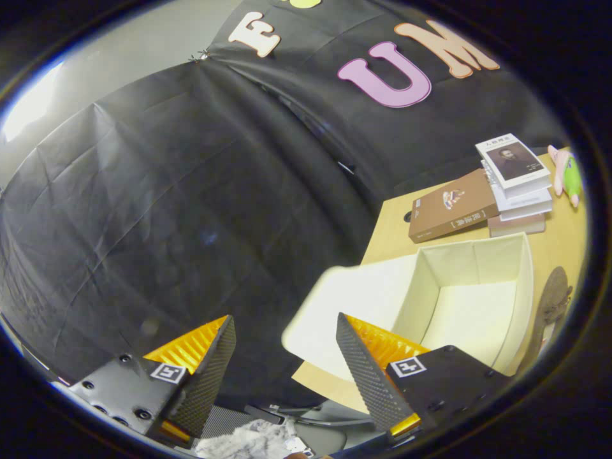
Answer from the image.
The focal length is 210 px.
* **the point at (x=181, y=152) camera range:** 22.7 inches.
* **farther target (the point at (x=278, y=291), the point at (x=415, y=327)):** The point at (x=278, y=291).
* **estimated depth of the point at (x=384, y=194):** 38.7 inches.
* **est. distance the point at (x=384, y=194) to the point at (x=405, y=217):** 12.4 inches.
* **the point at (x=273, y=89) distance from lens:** 30.8 inches.
